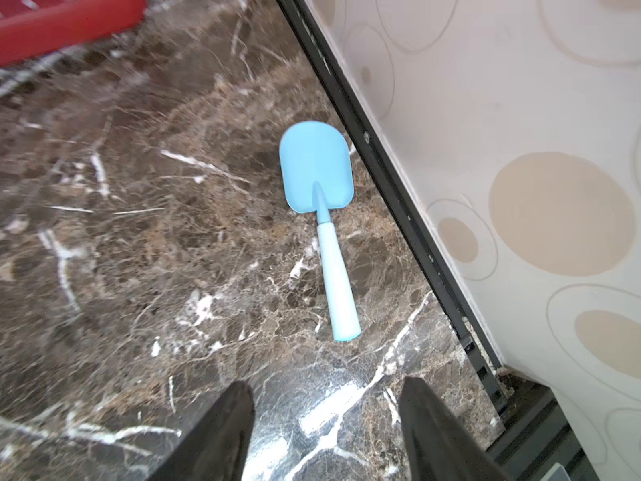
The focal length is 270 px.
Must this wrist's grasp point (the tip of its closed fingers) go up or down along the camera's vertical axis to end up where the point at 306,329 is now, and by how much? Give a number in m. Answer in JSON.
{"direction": "down", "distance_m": 0.029}

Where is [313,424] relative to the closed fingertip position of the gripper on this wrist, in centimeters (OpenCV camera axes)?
(-0.9, 10.7, 15.3)

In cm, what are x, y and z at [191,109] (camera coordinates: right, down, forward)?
(-12.8, -12.1, 27.0)

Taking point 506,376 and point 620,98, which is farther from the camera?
point 506,376

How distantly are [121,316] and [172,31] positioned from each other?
0.264 meters

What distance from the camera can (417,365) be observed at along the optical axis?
274 mm

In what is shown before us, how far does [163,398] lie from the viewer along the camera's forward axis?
9.03 inches

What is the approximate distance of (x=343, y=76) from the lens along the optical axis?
0.357 m

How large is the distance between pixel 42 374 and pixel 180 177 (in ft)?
0.593

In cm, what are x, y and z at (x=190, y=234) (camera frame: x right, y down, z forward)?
(-12.0, -0.5, 25.2)

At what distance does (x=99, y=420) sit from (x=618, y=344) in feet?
1.402

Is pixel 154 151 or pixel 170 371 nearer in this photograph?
pixel 170 371

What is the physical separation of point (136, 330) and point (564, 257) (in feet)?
1.216

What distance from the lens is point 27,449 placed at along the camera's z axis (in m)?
0.209

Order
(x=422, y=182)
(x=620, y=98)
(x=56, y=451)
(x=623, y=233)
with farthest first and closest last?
(x=422, y=182)
(x=56, y=451)
(x=623, y=233)
(x=620, y=98)

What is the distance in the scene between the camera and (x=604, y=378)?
24.0 cm

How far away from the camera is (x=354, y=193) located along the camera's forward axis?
288mm

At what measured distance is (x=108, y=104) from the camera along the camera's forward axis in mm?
256

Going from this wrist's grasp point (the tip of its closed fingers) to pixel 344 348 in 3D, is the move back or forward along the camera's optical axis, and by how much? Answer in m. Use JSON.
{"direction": "forward", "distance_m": 0.168}

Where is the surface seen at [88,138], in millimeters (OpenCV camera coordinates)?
(-210, -86, 249)

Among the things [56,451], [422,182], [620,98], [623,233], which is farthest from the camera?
[422,182]

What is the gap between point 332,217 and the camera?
0.280 meters

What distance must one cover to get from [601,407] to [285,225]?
353mm

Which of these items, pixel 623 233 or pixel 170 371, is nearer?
pixel 623 233

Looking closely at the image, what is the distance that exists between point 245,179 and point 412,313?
214 mm

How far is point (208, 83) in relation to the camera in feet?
0.910

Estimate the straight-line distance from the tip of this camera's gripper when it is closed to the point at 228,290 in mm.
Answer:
179
